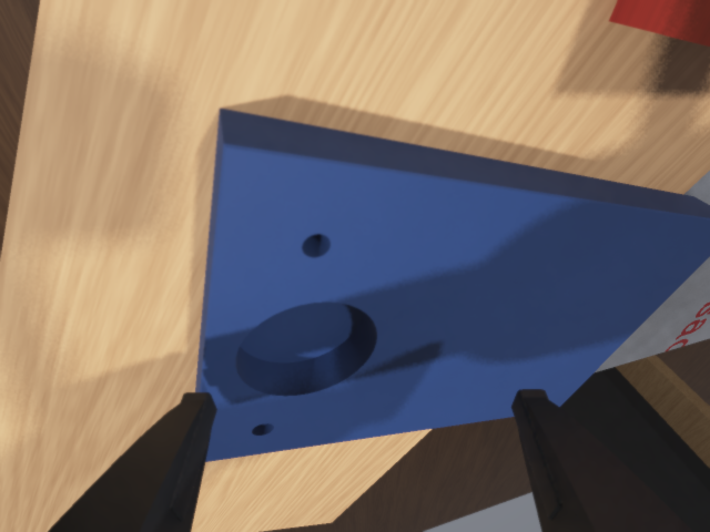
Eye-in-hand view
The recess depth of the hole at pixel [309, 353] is 14 mm.
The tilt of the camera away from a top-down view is 44°.
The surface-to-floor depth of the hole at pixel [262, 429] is 4 mm.
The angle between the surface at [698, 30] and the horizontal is 90°.
